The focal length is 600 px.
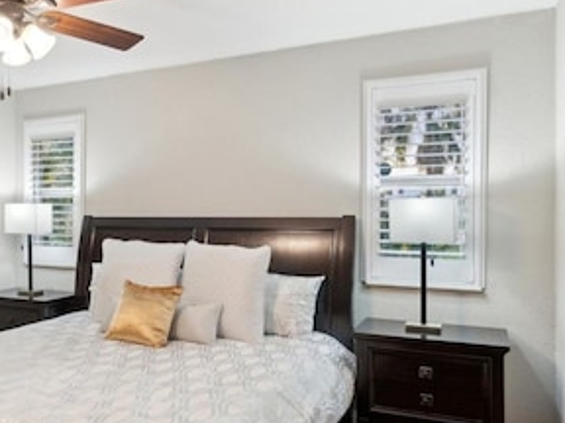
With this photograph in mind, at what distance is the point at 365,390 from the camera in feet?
11.6

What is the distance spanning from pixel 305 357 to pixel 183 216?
67.2 inches

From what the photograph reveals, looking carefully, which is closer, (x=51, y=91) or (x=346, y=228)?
(x=346, y=228)

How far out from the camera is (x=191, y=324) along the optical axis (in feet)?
10.9

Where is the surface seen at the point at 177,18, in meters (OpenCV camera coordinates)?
(-0.62, -1.13, 3.43)

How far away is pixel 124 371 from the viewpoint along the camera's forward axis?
2721 millimetres

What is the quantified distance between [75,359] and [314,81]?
2.41 meters

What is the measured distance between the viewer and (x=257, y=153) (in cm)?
430

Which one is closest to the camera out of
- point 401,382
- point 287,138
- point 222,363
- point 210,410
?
point 210,410

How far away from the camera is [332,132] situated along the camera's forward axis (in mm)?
4117

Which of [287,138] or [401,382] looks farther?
[287,138]

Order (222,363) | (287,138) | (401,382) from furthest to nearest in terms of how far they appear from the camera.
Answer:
1. (287,138)
2. (401,382)
3. (222,363)

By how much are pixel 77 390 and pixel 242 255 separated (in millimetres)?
1460

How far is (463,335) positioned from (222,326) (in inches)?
51.6

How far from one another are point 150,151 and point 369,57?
69.0 inches

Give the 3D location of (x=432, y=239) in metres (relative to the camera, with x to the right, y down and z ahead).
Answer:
(0.77, 0.15, 3.49)

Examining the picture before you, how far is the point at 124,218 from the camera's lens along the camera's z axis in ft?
15.0

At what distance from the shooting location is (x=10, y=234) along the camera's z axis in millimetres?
4786

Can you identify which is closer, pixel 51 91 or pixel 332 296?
pixel 332 296

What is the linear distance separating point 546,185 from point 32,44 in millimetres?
2888

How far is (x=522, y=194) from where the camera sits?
379cm

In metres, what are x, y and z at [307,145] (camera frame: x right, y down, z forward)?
(0.13, -0.44, 4.18)

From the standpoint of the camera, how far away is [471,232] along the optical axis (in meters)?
3.87
